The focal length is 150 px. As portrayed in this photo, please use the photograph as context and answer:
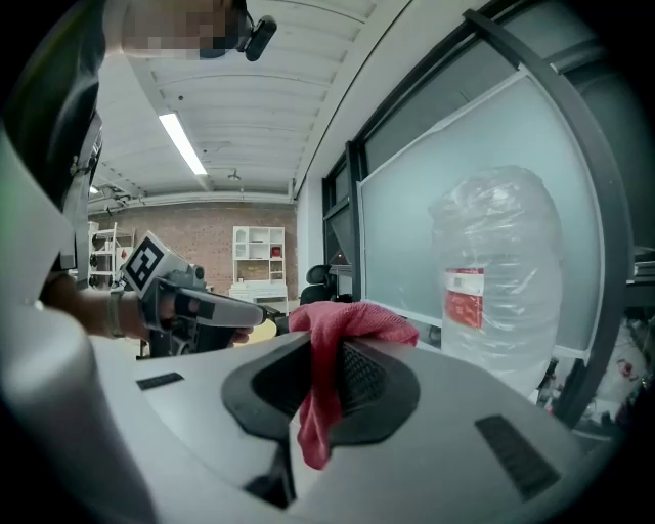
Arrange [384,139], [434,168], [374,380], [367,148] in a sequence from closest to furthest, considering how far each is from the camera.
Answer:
[374,380]
[434,168]
[384,139]
[367,148]

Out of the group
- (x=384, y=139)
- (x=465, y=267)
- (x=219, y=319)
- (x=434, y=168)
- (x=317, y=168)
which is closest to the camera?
(x=219, y=319)

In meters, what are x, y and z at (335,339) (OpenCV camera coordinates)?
(0.005, 0.052, 0.089)

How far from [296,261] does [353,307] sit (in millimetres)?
3164

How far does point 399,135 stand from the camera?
102.7 cm

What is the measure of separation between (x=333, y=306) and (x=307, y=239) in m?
2.330

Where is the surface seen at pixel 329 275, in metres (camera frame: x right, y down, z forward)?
(0.014, 0.188, 1.453)

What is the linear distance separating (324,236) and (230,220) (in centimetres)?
205.1

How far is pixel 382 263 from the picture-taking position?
1.290 meters

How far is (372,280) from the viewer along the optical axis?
1436 millimetres

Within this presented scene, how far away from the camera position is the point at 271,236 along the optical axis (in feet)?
9.771

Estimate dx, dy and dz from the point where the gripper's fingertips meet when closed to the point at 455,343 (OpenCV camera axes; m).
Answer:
(0.247, 0.110, 0.110)

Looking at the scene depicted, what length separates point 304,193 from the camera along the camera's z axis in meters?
2.570

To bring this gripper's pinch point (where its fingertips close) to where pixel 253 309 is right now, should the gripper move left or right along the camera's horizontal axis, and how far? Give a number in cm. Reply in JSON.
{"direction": "left", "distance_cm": 8.1}

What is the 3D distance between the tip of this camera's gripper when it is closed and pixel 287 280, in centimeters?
314.1

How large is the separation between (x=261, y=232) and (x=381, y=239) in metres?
2.427

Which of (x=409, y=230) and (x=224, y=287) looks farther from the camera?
(x=224, y=287)

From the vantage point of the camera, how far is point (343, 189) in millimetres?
2097

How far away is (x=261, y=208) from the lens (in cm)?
305.9

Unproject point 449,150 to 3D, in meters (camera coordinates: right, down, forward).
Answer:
(0.696, -0.599, 0.640)

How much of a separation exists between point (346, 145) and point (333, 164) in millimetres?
486

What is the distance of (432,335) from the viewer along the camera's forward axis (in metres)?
0.918

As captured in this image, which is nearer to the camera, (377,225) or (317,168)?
(377,225)

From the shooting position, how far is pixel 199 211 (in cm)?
264.3

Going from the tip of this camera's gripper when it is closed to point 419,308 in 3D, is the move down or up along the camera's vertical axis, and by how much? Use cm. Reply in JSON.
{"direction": "down", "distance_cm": 30.5}

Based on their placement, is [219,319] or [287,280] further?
[287,280]

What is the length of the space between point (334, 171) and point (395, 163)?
1.356m
